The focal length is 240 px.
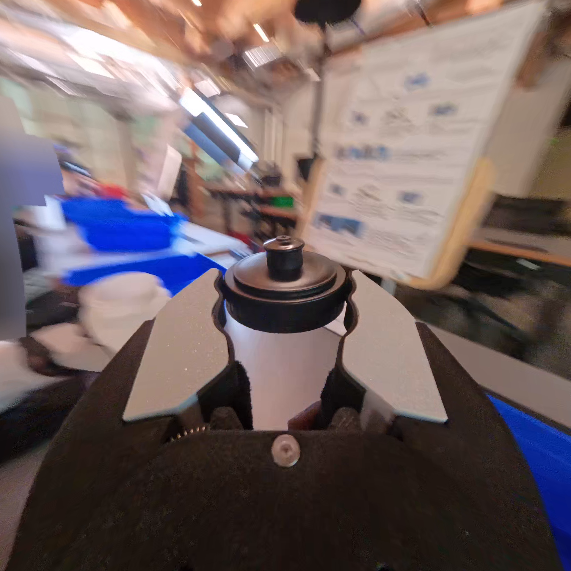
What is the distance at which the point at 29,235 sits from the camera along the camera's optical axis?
0.236 metres

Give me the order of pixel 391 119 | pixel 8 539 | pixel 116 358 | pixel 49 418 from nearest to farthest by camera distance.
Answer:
pixel 116 358 → pixel 8 539 → pixel 49 418 → pixel 391 119

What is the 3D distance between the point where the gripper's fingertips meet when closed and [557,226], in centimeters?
244.0

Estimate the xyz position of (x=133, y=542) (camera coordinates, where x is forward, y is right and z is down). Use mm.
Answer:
(39, -25, 41)

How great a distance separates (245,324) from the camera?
115 mm

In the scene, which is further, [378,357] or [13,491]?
[13,491]

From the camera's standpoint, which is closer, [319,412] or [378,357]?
[378,357]

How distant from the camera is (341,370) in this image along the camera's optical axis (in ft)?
0.236

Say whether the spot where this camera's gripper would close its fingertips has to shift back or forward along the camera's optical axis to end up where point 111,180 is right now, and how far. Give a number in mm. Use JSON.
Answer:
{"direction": "forward", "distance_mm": 4786}

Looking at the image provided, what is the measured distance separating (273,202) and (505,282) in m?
2.101

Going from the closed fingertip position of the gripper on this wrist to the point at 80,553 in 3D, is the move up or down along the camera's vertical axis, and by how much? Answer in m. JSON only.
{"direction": "down", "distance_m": 0.050}

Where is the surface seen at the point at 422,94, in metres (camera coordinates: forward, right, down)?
(0.436, 0.249, -0.348)

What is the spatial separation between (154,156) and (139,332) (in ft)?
4.515

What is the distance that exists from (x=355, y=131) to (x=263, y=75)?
5364 millimetres

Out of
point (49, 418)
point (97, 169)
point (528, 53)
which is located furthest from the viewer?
point (97, 169)

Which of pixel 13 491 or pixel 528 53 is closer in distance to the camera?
pixel 13 491

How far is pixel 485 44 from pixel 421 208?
266mm

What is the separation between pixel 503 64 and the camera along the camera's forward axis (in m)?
0.368

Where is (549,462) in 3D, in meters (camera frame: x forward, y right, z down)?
(0.246, 0.271, 0.181)

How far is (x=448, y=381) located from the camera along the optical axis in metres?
0.069

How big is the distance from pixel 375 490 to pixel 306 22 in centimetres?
211.6

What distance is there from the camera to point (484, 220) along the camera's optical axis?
1928 millimetres

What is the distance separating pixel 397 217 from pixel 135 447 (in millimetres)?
502

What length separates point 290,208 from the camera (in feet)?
8.338

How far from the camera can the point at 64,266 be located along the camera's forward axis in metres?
0.691

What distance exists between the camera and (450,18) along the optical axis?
124.42 inches

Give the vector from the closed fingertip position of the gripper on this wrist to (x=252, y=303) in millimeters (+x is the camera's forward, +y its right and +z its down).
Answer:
(-36, -13, 16)
